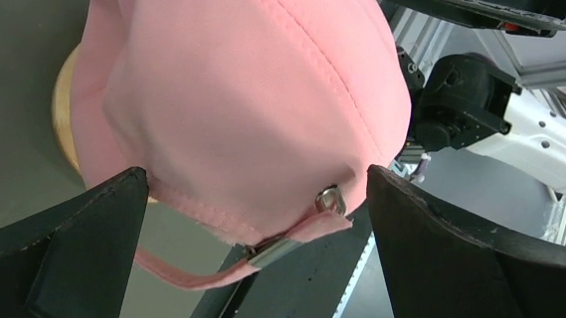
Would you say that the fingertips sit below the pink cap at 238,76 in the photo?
yes
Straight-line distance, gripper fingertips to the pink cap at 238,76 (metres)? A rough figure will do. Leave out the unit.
0.04
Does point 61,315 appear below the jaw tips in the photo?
yes
